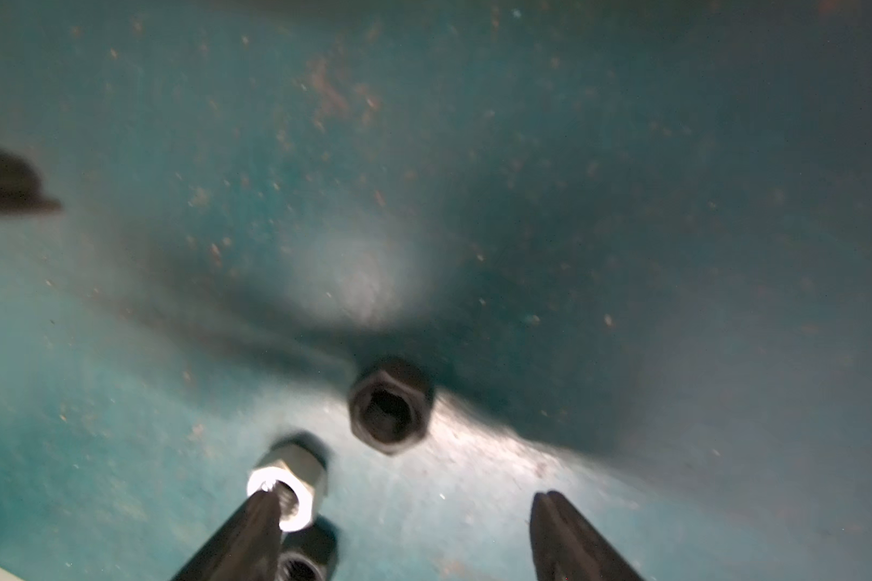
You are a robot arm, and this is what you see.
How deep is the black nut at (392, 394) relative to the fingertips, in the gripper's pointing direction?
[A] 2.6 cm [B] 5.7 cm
A
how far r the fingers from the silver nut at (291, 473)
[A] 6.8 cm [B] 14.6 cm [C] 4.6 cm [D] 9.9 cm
C
